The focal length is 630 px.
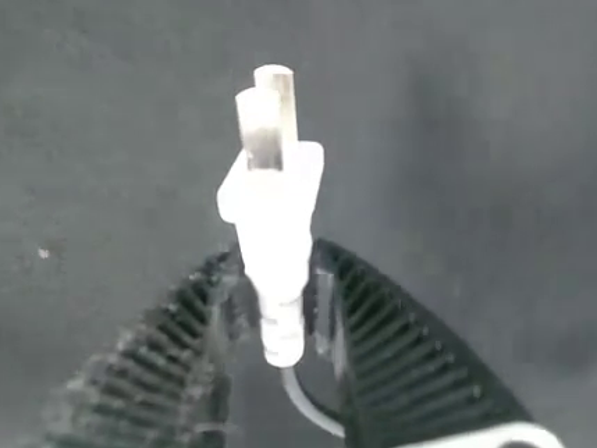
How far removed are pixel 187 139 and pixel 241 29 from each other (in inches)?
1.28

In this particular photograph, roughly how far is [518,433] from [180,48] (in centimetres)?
11.6

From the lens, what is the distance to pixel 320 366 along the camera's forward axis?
0.676 feet

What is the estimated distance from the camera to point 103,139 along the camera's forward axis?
6.51 inches

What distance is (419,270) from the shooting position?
19.0cm

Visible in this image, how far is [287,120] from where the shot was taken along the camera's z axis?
4.19 inches

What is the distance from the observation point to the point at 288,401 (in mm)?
212

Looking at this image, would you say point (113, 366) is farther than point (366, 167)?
No

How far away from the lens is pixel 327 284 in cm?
12.0

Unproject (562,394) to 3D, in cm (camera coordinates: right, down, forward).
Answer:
(9.0, 5.8, 21.8)

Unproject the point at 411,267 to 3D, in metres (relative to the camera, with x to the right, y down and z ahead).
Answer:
(0.034, 0.013, 0.190)

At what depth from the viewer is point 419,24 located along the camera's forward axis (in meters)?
0.155

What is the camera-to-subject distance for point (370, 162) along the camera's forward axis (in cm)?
17.2

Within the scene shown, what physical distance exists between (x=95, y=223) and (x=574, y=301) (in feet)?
0.482

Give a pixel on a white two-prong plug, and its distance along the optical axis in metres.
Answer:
(273, 206), 0.107 metres

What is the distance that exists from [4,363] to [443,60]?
0.156 metres

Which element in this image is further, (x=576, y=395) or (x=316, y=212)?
(x=576, y=395)

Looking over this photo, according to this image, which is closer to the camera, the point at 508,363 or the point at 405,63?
the point at 405,63
